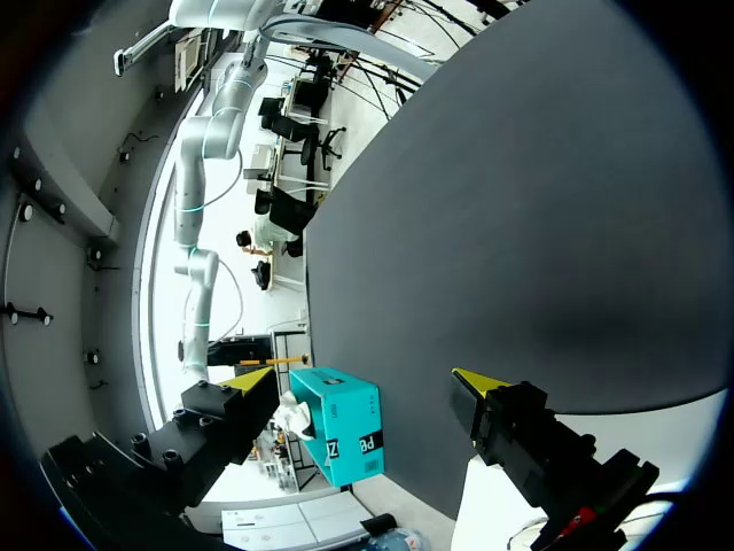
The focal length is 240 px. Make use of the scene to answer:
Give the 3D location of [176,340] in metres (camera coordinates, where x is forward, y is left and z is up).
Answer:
(2.539, 2.615, -0.815)

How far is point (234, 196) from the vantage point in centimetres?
320.5

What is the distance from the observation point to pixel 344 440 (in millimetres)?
512

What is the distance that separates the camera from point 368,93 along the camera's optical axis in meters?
2.25

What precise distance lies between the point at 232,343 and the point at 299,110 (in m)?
4.47

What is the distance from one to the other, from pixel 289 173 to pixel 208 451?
4253 millimetres

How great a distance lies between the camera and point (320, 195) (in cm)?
344.5

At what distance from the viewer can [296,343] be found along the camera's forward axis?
3.27 meters

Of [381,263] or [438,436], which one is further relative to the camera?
[381,263]

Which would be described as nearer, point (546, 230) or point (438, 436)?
point (546, 230)

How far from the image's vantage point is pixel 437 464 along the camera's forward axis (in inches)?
14.90

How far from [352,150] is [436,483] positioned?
2.94m

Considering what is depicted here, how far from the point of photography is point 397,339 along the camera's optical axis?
0.53 metres

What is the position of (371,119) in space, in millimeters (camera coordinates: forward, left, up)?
(2183, -69, 1731)

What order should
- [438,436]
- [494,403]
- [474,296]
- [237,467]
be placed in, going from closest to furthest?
[494,403] < [474,296] < [438,436] < [237,467]

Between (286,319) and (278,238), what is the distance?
1.27m

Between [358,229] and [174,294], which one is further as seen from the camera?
[174,294]

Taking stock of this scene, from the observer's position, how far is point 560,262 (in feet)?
0.74

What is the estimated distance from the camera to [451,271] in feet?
1.30

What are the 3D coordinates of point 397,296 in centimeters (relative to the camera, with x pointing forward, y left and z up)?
(53.4, -7.3, -3.4)

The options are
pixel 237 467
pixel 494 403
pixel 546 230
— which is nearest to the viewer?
pixel 494 403

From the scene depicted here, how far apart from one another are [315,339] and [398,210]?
0.74 metres

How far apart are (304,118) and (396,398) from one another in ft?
14.98
